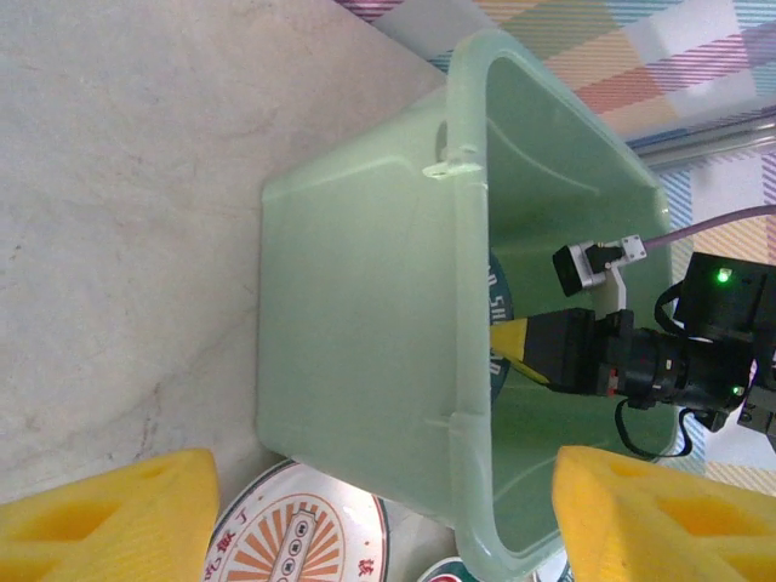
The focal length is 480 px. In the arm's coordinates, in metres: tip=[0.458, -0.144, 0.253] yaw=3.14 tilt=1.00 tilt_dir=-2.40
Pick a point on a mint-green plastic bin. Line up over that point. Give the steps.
Mint-green plastic bin: pixel (381, 229)
Spot straight below the gripper: (49, 407)
Gap right in the image ~ 0.103 m
Gap up in the image ~ 0.088 m
Image right, in the arm's axes = (cos(yaw), sin(yaw)) = (cos(3.14), sin(3.14)) = (-1.000, 0.002)
Image up, in the arm's axes = (-sin(yaw), cos(yaw)) = (-0.002, -1.000)
Move = gap right * image right + gap up * image up = 0.103 * (-1.000, 0.002) + 0.088 * (-0.002, -1.000) = (-0.103, -0.088) m
New position = tip + move = (0.458, -0.144) + (-0.103, -0.088) = (0.355, -0.232) m
Distance to move = sqrt((-0.103)**2 + (-0.088)**2) = 0.135 m
Lined up already (within 0.02 m)? 0.135 >= 0.02, so no
